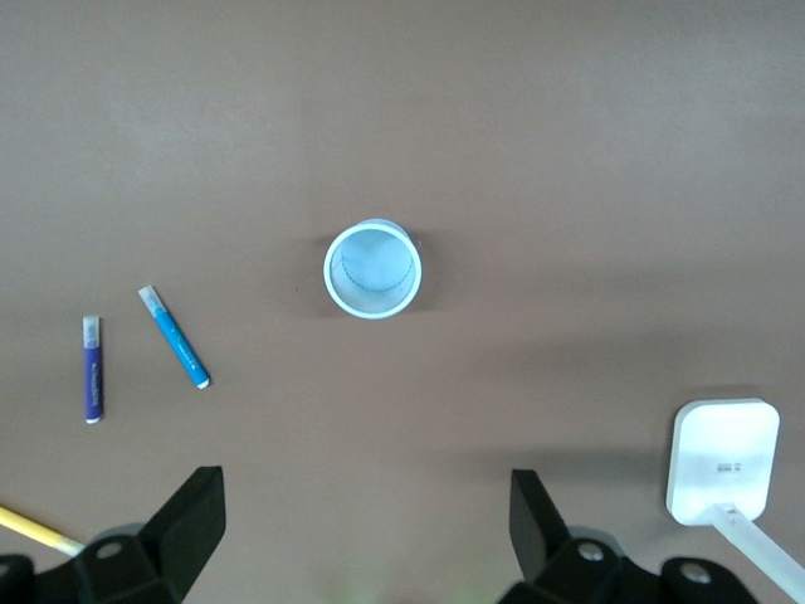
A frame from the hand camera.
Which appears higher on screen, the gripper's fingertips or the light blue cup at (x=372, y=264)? the light blue cup at (x=372, y=264)
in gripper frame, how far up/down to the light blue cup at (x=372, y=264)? up: 2.3 in
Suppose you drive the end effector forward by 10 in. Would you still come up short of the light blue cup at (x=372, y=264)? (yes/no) yes
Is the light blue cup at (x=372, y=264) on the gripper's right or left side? left
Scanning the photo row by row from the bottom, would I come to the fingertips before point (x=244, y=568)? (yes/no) no
